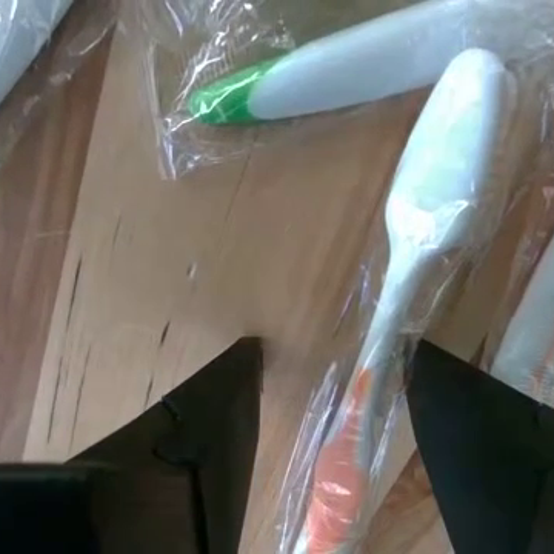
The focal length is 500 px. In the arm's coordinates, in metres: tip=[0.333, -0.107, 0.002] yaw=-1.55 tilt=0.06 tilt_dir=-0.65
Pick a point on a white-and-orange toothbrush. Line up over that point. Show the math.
White-and-orange toothbrush: at (396, 290)
Going straight down, the gripper lands at: (333, 367)
Offset right in the picture ~ 0.007 m
Offset up in the picture ~ 0.024 m
Picture right, in the arm's axes = (cos(yaw), sin(yaw)) = (cos(-1.55), sin(-1.55)) = (0.021, -1.000)
Picture up, in the arm's axes = (-sin(yaw), cos(yaw)) = (1.000, 0.021)
Move = offset right * picture right + offset up * picture up = 0.007 * (0.021, -1.000) + 0.024 * (1.000, 0.021) = (0.024, -0.006) m
Goal = tip + move = (0.333, -0.107) + (0.024, -0.006) = (0.357, -0.113) m
Distance to move = sqrt(0.024**2 + (-0.006)**2) = 0.025 m
Lined up already (within 0.02 m)? 0.025 >= 0.02, so no
